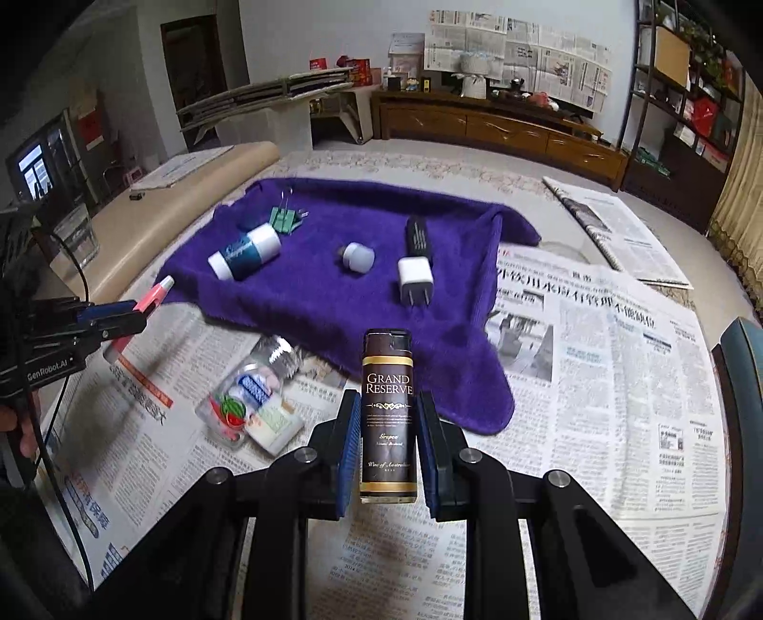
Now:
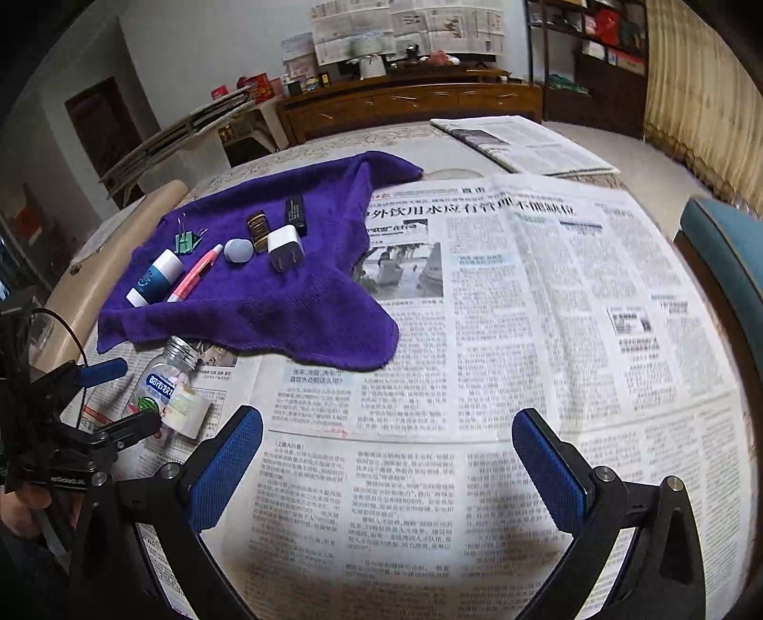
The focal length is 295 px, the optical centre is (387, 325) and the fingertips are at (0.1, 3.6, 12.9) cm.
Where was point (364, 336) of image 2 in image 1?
[488, 403]
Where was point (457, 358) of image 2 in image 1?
[553, 442]
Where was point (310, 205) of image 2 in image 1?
[435, 237]
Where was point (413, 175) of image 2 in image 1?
[532, 241]
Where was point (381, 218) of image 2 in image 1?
[503, 279]
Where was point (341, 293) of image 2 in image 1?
[483, 357]
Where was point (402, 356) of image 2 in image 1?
[513, 429]
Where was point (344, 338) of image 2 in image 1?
[470, 400]
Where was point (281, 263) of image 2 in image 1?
[411, 296]
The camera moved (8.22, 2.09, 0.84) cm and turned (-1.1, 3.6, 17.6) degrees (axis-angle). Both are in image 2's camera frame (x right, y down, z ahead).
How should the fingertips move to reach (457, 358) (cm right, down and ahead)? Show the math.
Same point in image 1: (553, 442)
Lens distortion: too large to triangulate
Depth by eye ≈ 17.1 cm
Right of the camera ≈ 4.2 cm
Down from the camera ≈ 2.0 cm
From the fingertips = (right, down, depth) - fingertips = (4.2, 2.0, 17.1) - (0.1, 3.6, 12.9) = (4.1, -1.6, 4.2) cm
Between the fingers? no
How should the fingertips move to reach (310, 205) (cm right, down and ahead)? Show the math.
Same point in image 1: (435, 237)
Lens distortion: too large to triangulate
Depth by eye ≈ 29.5 cm
Right of the camera ≈ -8.4 cm
Down from the camera ≈ -13.1 cm
From the fingertips = (right, down, depth) - fingertips = (-8.4, -13.1, 29.5) - (0.1, 3.6, 12.9) = (-8.5, -16.7, 16.6) cm
Between the fingers? no
